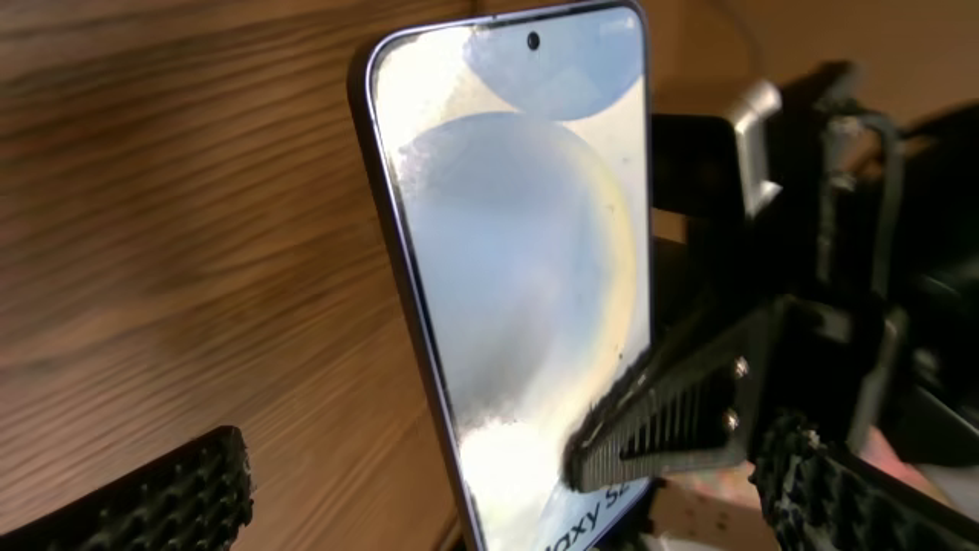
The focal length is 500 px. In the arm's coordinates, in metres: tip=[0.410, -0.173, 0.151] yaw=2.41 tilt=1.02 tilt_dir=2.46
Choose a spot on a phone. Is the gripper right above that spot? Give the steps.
Phone: pixel (500, 98)
Where the gripper would land: (95, 270)
Gap right in the picture ≈ 0.028 m
Gap up in the picture ≈ 0.062 m
Picture right, in the arm's axes = (cos(yaw), sin(yaw)) = (cos(2.41), sin(2.41)) = (-0.744, 0.668)
Picture up, in the arm's axes = (-sin(yaw), cos(yaw)) = (-0.668, -0.744)
Move = gap right · picture right + gap up · picture up = 0.028 · (-0.744, 0.668) + 0.062 · (-0.668, -0.744) = (-0.062, -0.027) m
Target = tip + move = (0.410, -0.173) + (-0.062, -0.027) = (0.348, -0.200) m
Distance to move = √((-0.062)² + (-0.027)²) = 0.068 m
Lined up (within 0.02 m)? 0.068 ≥ 0.02, so no
